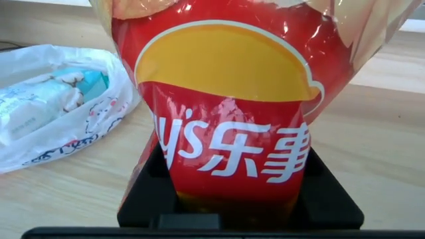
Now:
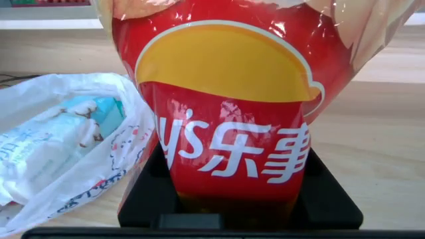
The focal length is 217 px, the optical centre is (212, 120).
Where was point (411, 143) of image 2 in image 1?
[370, 142]
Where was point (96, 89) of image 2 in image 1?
[87, 63]
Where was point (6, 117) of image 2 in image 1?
[1, 77]
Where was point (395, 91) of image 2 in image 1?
[373, 95]
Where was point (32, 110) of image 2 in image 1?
[26, 75]
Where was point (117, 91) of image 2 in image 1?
[106, 66]
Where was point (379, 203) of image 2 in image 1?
hidden
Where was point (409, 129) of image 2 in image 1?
[373, 130]
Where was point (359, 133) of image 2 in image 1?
[324, 129]
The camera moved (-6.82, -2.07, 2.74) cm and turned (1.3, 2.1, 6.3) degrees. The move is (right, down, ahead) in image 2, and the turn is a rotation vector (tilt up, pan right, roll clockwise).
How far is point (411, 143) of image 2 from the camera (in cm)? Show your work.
Same point in image 1: (370, 142)
Lens distortion: small
With the camera's turn undone = (370, 142) rotated by (-1.3, -2.1, -6.3) degrees = (360, 130)
Parallax in x = 360 - 411 = -51 px
Pixels from centre = 360 - 212 = 148 px
Depth = (focal length * move right - pixels from centre * move ahead) / parallax = (217 * (-6.82) - 148 * 2.74) / (-51) = (-1479.94 - 405.52) / (-51) = -1885.46 / (-51) = 37.0 cm
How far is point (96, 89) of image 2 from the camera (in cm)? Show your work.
Same point in image 1: (87, 63)
Lens distortion: small
With the camera's turn undone = (87, 63) rotated by (-1.3, -2.1, -6.3) degrees = (71, 82)
Parallax in x = 71 - 96 = -25 px
Pixels from centre = 71 - 212 = -141 px
Depth = (focal length * move right - pixels from centre * move ahead) / parallax = (217 * (-6.82) - (-141) * 2.74) / (-25) = (-1479.94 - (-386.34)) / (-25) = -1093.6 / (-25) = 43.7 cm
